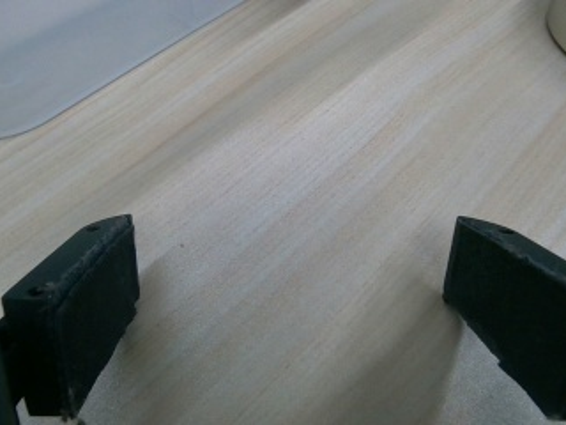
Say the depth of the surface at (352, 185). 4.8 in
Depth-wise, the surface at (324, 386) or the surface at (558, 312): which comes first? the surface at (558, 312)
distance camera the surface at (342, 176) 4.8 in
